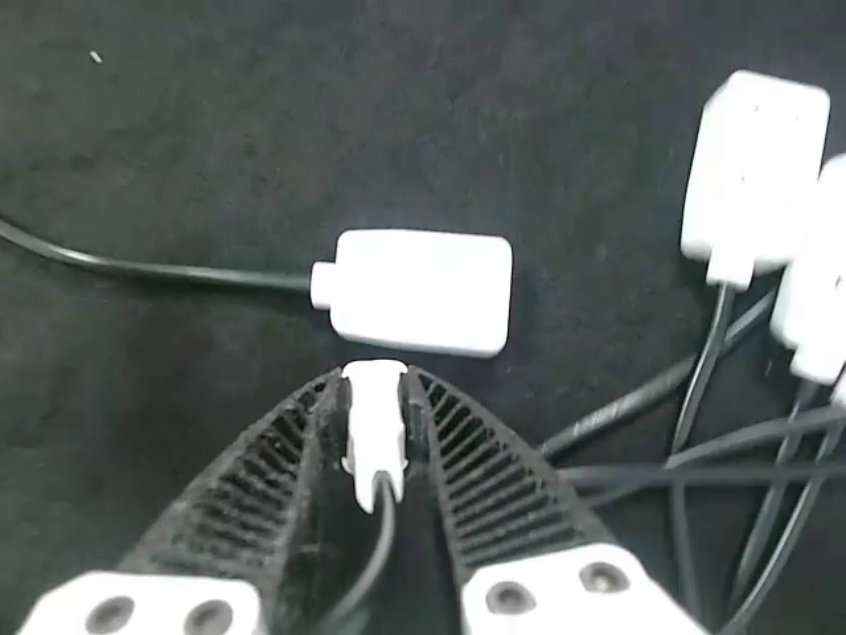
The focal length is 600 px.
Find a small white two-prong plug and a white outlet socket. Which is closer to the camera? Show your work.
Small white two-prong plug: pixel (373, 429), depth ~ 12.4 cm
White outlet socket: pixel (419, 293), depth ~ 16.9 cm
Compare the depths: 12.4 < 16.9
Closer: small white two-prong plug
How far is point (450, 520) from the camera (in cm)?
8.9
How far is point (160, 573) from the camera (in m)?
0.077
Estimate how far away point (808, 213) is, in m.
0.168
